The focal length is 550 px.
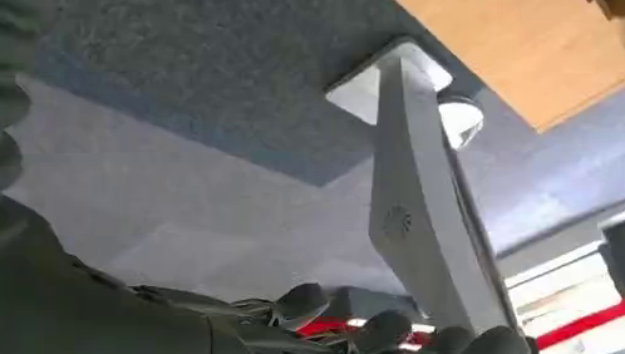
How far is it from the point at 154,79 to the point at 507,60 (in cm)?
120.0

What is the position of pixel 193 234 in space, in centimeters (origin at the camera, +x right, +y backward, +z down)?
(-48.6, -235.1, 24.2)

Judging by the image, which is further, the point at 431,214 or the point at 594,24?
the point at 431,214

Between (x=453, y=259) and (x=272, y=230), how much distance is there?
4.075 feet

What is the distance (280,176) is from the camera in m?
2.078

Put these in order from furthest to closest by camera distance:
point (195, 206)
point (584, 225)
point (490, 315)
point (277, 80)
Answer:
point (584, 225)
point (195, 206)
point (277, 80)
point (490, 315)

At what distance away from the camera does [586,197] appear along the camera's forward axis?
9.037ft

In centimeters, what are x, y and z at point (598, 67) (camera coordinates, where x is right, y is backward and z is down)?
(31.9, -57.4, -12.4)

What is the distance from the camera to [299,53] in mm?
1547

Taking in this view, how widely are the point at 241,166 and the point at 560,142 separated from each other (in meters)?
1.329

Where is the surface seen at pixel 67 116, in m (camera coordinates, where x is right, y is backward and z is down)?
(-0.676, -1.625, -0.168)

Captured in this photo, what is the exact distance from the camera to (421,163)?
1437 mm

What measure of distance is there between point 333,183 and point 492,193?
33.04 inches

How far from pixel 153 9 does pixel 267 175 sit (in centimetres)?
83.3

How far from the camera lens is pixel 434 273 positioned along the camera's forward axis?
50.83 inches

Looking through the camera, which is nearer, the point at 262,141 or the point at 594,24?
the point at 594,24

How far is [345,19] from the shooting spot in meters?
1.462

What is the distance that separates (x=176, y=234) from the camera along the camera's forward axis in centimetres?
232.1

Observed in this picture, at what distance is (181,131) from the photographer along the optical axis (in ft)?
5.784

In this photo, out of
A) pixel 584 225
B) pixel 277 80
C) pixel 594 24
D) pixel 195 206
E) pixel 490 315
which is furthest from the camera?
pixel 584 225

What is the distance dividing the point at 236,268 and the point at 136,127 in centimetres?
119.1

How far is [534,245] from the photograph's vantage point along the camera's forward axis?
3.210 m

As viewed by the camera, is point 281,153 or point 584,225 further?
point 584,225
